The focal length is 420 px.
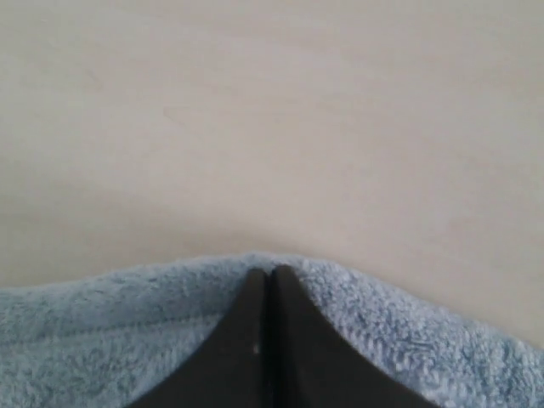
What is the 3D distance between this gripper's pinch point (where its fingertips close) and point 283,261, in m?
0.011

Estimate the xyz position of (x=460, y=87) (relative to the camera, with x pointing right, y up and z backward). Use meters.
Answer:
(0.066, 0.034, -0.147)

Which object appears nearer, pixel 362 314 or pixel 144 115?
pixel 362 314

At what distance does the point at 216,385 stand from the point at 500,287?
87 mm

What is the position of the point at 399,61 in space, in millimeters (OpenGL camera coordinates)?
(48, 46, -155)

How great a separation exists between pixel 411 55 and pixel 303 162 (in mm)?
59

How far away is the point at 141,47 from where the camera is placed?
0.174 meters

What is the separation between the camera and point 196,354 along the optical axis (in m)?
0.075

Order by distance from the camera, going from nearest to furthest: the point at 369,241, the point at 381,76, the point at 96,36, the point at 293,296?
the point at 293,296 < the point at 369,241 < the point at 381,76 < the point at 96,36

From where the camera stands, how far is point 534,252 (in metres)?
0.118

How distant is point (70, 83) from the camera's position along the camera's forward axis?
0.169 m

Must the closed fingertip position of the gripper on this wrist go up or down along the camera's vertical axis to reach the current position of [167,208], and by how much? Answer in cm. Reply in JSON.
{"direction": "up", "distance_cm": 2.5}

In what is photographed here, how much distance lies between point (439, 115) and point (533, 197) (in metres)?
0.038

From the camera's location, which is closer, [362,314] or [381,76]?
[362,314]

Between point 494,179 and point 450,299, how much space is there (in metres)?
0.041

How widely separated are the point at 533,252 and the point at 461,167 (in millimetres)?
31

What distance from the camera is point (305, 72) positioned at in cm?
15.8

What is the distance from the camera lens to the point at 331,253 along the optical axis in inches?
4.91

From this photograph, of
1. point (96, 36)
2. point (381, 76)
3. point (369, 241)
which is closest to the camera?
point (369, 241)

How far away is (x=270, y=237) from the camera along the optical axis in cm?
12.9

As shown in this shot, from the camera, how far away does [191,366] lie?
71 millimetres

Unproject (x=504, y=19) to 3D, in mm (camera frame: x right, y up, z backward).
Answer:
(87, 62, -158)

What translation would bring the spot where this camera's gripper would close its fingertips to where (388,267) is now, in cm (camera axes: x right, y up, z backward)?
(3.5, 0.9, -0.1)

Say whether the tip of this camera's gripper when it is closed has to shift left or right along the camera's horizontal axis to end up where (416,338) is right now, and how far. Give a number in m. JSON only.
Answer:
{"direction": "right", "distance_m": 0.039}

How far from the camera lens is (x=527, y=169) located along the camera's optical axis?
130 millimetres

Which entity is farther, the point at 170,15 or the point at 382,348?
the point at 170,15

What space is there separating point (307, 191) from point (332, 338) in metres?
0.062
